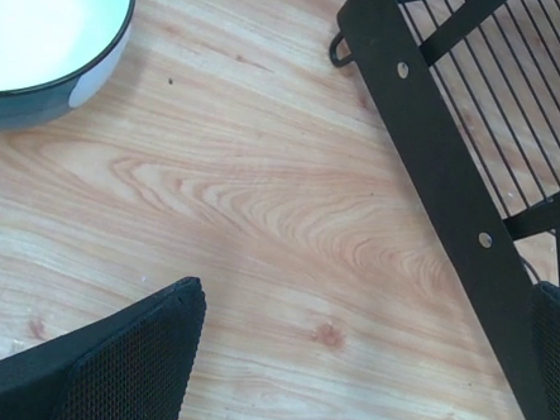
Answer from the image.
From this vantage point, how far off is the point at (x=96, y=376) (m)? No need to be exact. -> It's roughly 0.10 meters from the lens.
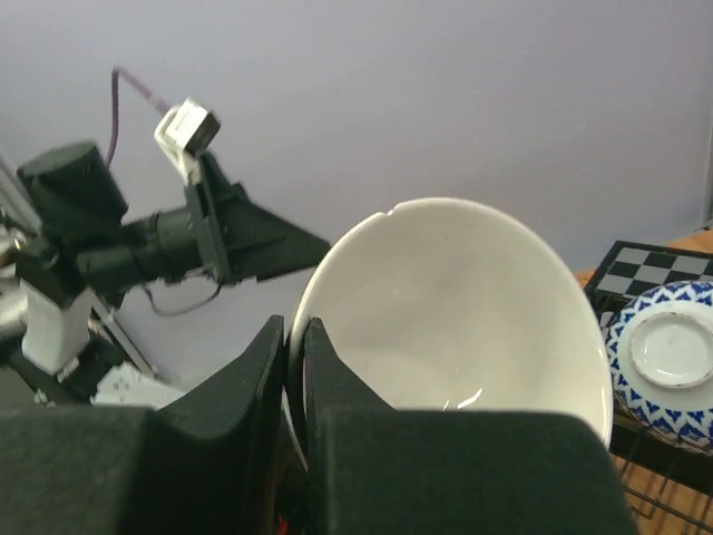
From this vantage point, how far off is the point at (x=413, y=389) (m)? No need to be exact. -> It's roughly 0.18 meters from the lens.
